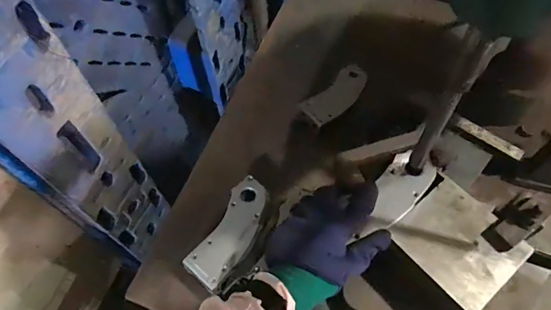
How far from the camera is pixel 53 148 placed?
0.605 meters

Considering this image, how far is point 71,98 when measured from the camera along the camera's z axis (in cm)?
59.5

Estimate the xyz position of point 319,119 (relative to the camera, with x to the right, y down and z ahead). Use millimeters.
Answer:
(78, -64, 733)

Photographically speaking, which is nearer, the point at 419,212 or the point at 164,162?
the point at 419,212

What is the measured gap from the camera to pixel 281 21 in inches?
32.74

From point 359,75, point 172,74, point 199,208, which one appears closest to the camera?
point 199,208

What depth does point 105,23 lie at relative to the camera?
76.1 centimetres

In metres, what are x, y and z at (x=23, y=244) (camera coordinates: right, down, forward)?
(-0.521, 0.186, 0.859)

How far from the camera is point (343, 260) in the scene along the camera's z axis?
1.477 ft

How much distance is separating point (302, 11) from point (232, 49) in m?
0.227

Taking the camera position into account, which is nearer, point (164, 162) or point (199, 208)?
point (199, 208)

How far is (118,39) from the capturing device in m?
0.808

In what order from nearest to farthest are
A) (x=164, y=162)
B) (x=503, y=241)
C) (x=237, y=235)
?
(x=503, y=241)
(x=237, y=235)
(x=164, y=162)

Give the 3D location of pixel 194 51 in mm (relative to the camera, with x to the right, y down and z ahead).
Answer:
(-198, -253, 1011)

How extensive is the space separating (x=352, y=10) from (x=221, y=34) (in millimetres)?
291

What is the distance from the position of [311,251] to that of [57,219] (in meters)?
0.712

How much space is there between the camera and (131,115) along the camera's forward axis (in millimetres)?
928

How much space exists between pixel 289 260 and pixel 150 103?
0.674 meters

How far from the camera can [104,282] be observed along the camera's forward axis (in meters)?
1.180

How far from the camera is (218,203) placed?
2.301ft

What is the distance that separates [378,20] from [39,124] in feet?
2.128

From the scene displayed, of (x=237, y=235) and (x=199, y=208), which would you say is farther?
(x=199, y=208)

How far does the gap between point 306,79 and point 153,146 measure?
48.3 centimetres
